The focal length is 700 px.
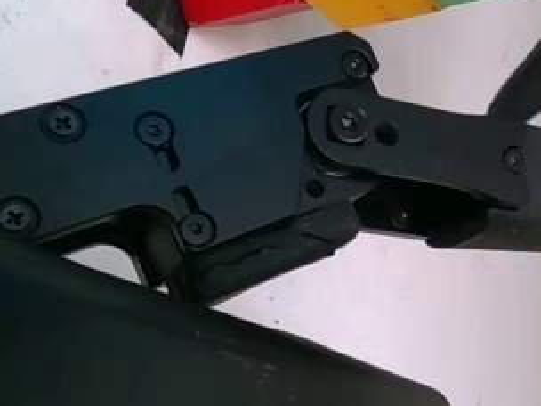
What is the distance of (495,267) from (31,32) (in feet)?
1.468

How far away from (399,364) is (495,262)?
7.84 inches

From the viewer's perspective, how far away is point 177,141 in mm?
84

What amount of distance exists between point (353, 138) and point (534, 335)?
0.639m

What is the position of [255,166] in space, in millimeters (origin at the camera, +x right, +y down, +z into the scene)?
(-2, -4, 87)

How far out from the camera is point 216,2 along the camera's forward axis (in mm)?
268

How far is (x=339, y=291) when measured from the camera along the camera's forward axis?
0.364m

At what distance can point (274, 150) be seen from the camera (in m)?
0.089

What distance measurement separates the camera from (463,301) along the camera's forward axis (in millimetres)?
509

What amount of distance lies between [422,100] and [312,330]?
0.704 feet

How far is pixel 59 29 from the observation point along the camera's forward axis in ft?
0.761

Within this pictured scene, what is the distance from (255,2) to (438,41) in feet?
0.973

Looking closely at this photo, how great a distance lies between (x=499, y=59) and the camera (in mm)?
666

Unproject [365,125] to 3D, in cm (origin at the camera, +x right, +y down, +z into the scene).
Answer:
(1.2, -1.0, 9.1)

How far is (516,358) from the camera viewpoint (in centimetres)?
60.5

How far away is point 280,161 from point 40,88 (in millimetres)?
156

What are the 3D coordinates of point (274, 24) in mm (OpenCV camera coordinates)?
(3, -83, 330)

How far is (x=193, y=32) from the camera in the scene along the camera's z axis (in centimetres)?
28.2
